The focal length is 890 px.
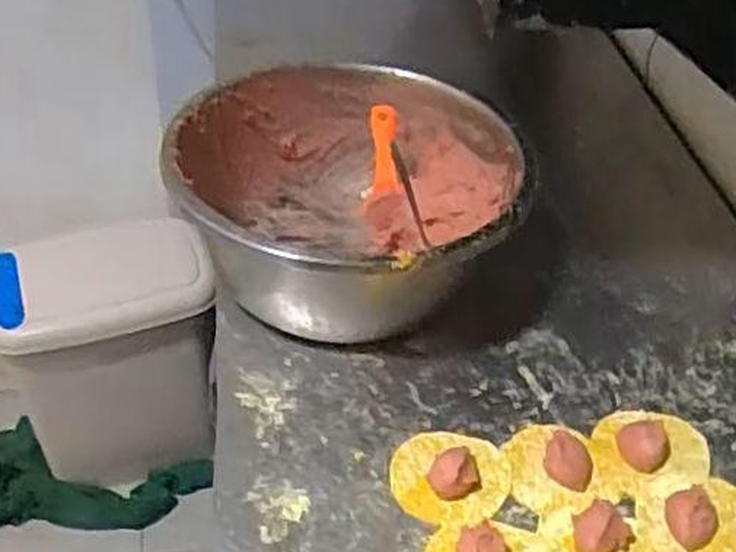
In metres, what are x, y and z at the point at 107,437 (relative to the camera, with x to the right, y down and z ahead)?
(-0.442, 0.274, 1.496)

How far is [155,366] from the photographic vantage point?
4.605 ft

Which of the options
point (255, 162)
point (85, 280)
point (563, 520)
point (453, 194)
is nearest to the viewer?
point (563, 520)

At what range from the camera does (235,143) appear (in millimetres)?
834

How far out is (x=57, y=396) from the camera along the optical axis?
1517mm

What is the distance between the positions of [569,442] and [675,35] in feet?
0.937

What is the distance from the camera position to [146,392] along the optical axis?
4.718 feet

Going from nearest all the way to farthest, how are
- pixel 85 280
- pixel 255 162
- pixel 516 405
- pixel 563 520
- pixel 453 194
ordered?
pixel 563 520 → pixel 516 405 → pixel 453 194 → pixel 255 162 → pixel 85 280

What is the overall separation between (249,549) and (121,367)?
0.917m

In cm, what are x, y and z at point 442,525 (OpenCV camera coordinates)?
(4.9, 16.5, 58.7)

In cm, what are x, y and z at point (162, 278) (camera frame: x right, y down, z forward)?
(-32.8, 0.5, 141.9)

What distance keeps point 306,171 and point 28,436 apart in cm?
95.9

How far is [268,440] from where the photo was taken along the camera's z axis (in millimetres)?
638

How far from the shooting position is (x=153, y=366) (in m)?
1.405

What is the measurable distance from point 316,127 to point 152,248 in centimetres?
64.8

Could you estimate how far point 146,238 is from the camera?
4.594 ft

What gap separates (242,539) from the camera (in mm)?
579

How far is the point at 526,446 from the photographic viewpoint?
638 mm

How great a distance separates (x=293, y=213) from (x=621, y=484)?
0.373m

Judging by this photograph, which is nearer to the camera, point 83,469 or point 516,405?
point 516,405

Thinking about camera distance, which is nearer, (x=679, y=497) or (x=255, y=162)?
(x=679, y=497)

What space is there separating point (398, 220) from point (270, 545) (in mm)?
324

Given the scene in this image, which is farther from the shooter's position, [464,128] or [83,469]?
[83,469]
